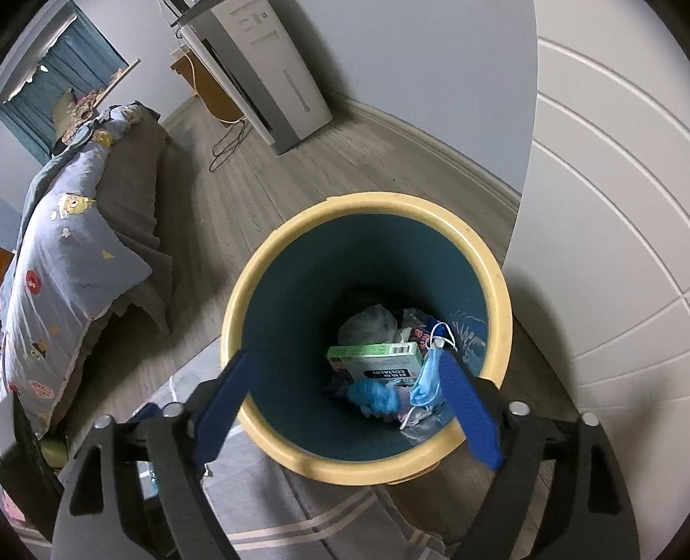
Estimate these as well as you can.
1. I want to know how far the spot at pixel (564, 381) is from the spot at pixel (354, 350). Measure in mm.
335
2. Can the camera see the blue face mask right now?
yes
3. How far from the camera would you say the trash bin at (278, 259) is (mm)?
288
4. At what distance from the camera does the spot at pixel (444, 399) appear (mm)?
312
